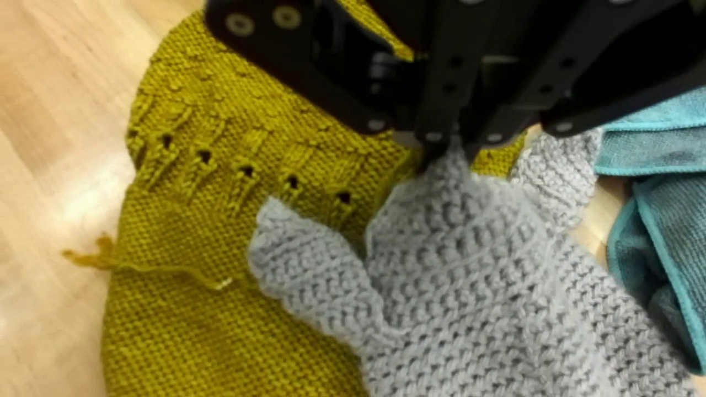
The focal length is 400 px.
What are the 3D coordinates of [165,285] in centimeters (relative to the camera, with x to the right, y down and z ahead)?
(-7.7, 3.5, 16.4)

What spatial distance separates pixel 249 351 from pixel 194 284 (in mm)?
35

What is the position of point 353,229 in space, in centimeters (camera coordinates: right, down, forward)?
(-0.1, 1.2, 16.7)

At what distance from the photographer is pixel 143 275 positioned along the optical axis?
0.540ft

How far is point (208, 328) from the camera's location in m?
0.160

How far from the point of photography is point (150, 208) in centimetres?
16.9

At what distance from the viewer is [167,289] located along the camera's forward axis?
0.164 meters

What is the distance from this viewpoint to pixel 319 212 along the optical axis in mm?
168

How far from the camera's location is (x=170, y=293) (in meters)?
0.163

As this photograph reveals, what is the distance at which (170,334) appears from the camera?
0.523 ft

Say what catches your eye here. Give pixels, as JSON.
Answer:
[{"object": "teal cloth", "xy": [664, 215]}, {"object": "grey cloth", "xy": [469, 286]}]

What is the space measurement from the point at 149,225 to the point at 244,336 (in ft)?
0.200

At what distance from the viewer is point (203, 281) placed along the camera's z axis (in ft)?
0.534

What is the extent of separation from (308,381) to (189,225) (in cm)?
7.8
